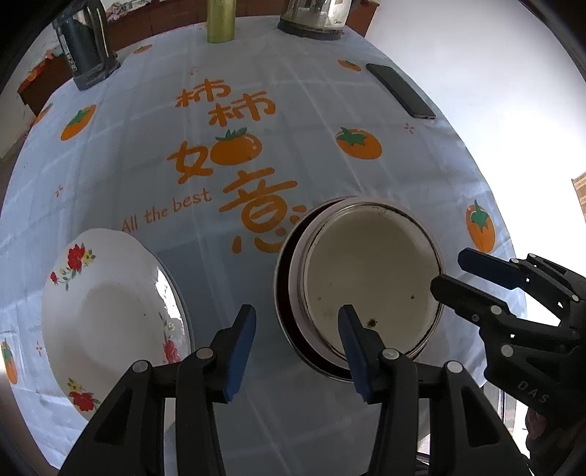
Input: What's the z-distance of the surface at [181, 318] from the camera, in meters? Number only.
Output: 0.134
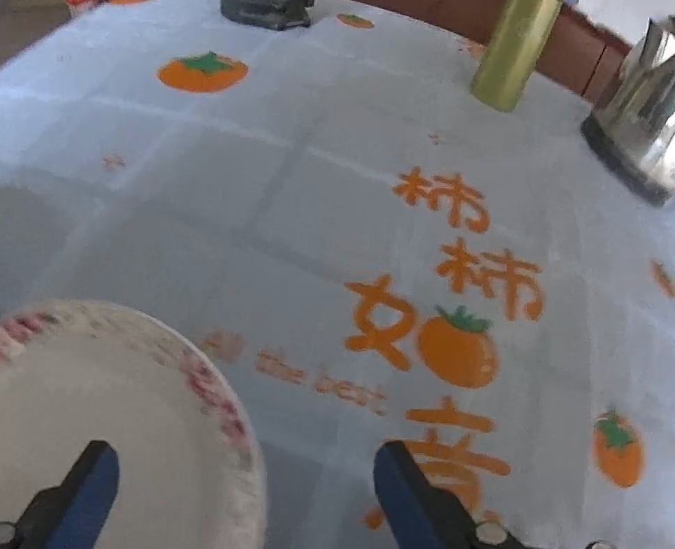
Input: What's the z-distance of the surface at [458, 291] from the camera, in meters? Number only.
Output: 0.280
